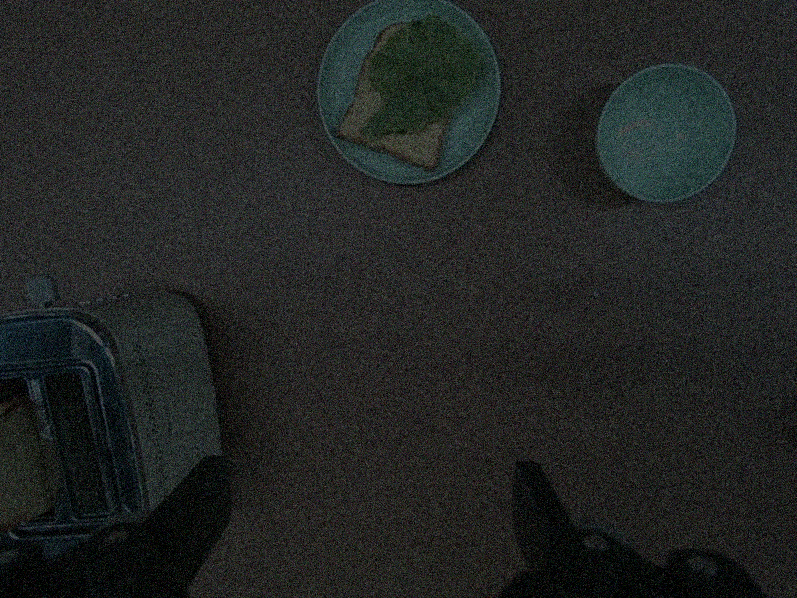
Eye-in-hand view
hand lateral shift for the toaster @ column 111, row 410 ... Left: 9.8 inches.
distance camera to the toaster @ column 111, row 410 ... 16.8 inches.
